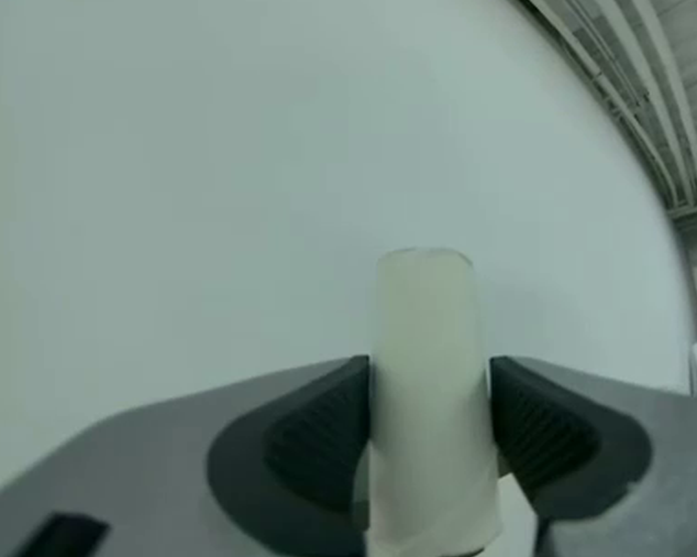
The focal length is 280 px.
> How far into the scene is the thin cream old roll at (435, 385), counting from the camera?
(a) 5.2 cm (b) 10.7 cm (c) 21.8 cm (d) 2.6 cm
(b)
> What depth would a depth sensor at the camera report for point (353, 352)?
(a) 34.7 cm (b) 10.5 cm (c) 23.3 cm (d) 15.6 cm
(c)
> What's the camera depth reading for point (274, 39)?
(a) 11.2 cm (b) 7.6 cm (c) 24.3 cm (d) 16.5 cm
(c)
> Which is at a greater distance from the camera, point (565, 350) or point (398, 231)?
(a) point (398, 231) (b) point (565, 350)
(b)
